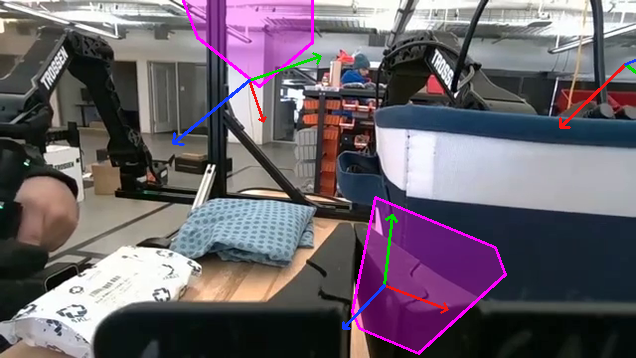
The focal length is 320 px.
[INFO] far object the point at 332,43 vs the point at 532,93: The point at 332,43
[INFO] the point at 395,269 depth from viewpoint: 0.2 feet
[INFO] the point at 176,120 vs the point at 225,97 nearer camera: The point at 225,97
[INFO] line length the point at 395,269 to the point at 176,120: 17.1 feet
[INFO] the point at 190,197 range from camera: 2.7 feet
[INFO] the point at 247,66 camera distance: 15.6 feet
